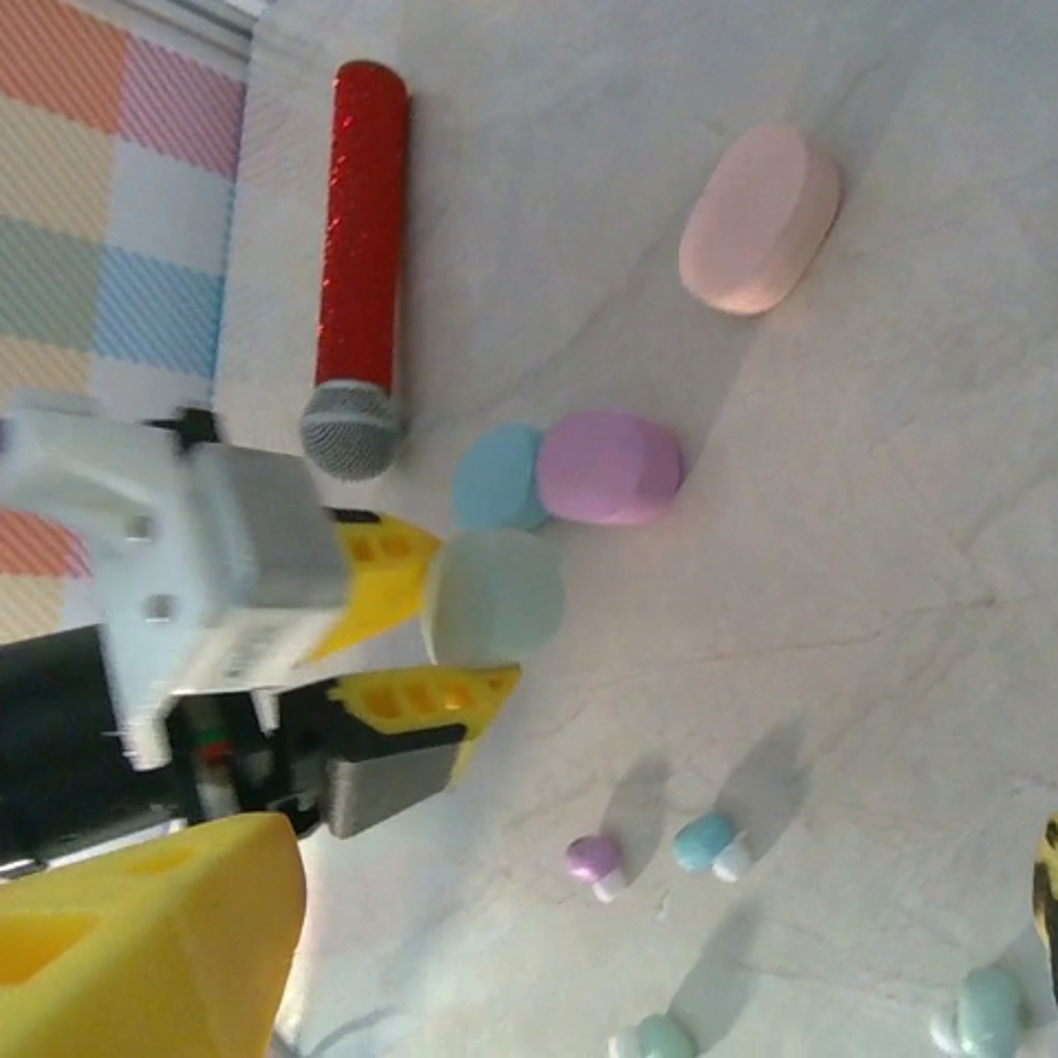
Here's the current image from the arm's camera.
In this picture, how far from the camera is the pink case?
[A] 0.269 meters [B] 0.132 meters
A
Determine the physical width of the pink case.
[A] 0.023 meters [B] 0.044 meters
B
